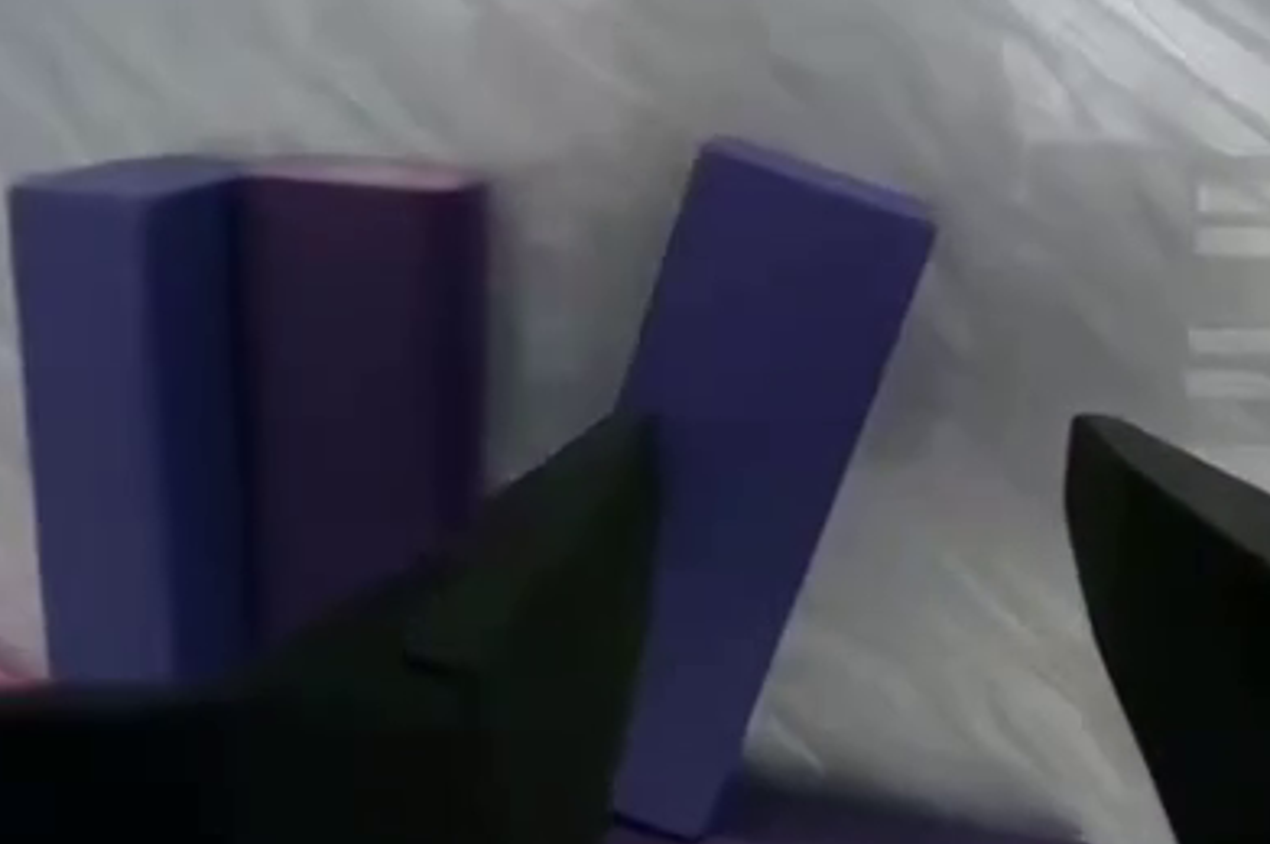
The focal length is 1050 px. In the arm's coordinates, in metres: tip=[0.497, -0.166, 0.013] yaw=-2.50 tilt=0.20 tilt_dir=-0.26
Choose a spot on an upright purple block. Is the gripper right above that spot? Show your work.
Upright purple block: at (768, 456)
Going straight down, the gripper lands at: (873, 456)
Gap right in the image ≈ -0.010 m
Gap up in the image ≈ 0.001 m
Image right, in the arm's axes = (cos(yaw), sin(yaw)) = (cos(-2.50), sin(-2.50)) = (-0.801, -0.598)
Image up, in the arm's axes = (-sin(yaw), cos(yaw)) = (0.598, -0.801)
Move = gap right × image right + gap up × image up = -0.010 × (-0.801, -0.598) + 0.001 × (0.598, -0.801) = (0.009, 0.005) m
Goal = tip + move = (0.497, -0.166) + (0.009, 0.005) = (0.506, -0.161) m
Distance to move = √(0.009² + 0.005²) = 0.010 m
Lined up (within 0.02 m)? 0.010 < 0.02, so yes
